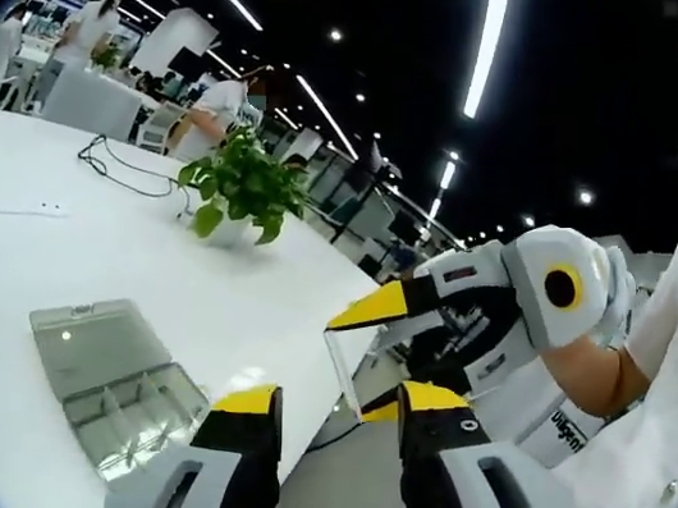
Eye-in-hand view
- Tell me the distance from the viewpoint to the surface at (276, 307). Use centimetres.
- 63 cm
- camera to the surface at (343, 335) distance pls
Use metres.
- 0.75 m
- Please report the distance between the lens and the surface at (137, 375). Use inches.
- 8 in
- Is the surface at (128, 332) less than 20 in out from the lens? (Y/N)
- Y
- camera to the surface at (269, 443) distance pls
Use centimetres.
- 6 cm
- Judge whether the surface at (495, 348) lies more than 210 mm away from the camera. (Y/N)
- N
